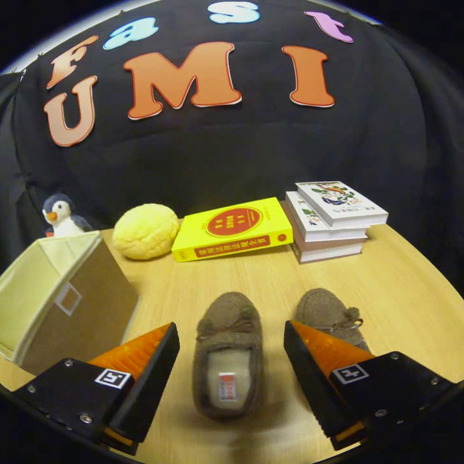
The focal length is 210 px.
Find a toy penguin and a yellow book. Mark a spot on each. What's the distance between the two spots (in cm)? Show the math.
Toy penguin: at (67, 223), depth ≈ 47.5 cm
Yellow book: at (248, 226), depth ≈ 45.1 cm
Offset in the image plane ≈ 50.5 cm
Depth offset = 47.5 - 45.1 = 2.4 cm
Distance = √(offset in the image plane² + depth offset²) = √(50.5² + 2.4²) = 50.6 cm
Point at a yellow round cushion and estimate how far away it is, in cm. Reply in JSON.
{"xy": [145, 231], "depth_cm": 41.7}
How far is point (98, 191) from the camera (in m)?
0.678
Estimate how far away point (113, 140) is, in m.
0.559
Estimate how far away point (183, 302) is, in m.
0.354
